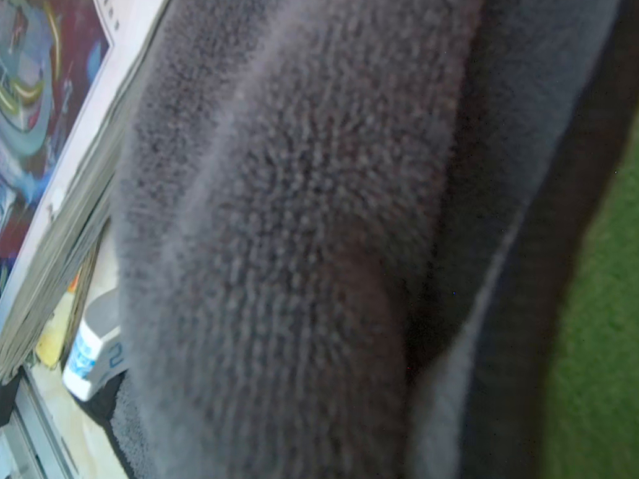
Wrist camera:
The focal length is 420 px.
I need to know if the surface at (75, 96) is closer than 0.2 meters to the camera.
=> yes
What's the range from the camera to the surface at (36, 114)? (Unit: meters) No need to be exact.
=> 0.16 meters
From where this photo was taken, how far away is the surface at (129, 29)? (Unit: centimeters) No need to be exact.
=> 11 centimeters
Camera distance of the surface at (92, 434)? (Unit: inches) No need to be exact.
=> 8 inches
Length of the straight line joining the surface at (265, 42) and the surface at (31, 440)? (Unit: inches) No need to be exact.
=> 12 inches
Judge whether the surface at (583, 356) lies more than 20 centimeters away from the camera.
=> no
